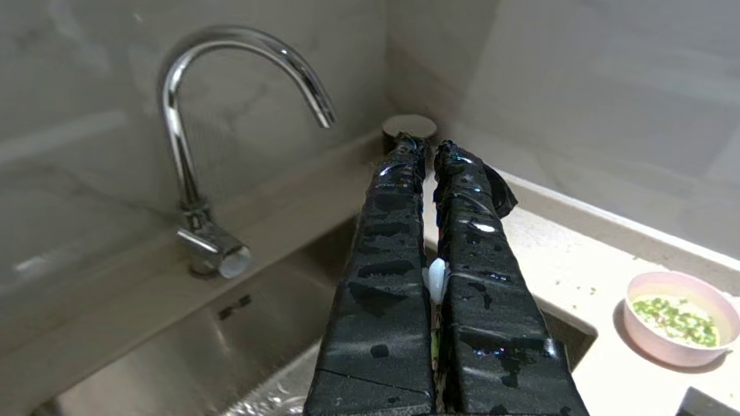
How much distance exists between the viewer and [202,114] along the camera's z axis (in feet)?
2.183

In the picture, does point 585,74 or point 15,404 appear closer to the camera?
point 15,404

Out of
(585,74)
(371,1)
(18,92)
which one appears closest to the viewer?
(18,92)

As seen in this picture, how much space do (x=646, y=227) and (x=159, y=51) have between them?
0.665 m

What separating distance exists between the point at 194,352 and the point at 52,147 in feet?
0.982

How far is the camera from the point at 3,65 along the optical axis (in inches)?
19.08

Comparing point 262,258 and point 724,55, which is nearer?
point 724,55

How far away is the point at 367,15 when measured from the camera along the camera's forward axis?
812 mm

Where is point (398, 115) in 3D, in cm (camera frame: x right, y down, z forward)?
(5.2, -16.9, 91.9)

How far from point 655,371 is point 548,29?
435 millimetres

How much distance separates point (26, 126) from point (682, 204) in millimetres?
767

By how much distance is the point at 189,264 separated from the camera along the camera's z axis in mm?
691

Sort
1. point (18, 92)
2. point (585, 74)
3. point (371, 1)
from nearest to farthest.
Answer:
point (18, 92), point (585, 74), point (371, 1)

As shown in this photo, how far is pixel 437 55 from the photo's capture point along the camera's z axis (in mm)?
800

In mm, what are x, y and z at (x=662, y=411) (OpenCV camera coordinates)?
(294, 205, 500)

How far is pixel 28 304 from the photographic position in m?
0.587

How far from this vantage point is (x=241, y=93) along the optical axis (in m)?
0.698

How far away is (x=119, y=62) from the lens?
564mm

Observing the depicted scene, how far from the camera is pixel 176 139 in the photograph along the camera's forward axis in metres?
0.572

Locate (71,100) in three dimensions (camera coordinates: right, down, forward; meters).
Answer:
(-0.321, -0.116, 0.541)

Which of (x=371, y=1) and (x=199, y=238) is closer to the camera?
(x=199, y=238)

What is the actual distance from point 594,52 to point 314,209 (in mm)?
456

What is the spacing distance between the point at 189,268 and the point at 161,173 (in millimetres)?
135
